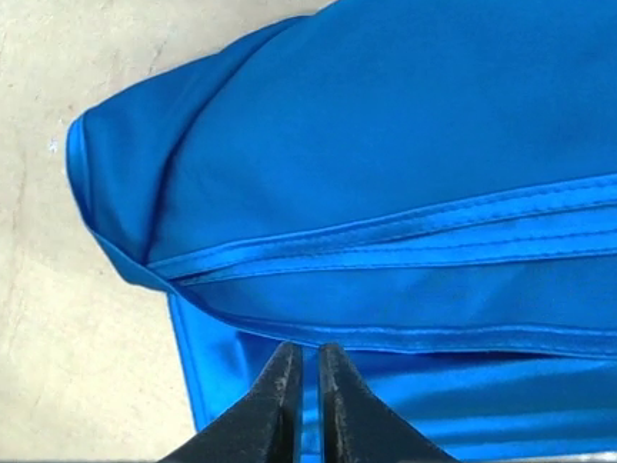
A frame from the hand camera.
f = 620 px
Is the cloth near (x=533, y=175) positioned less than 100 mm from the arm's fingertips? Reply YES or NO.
YES
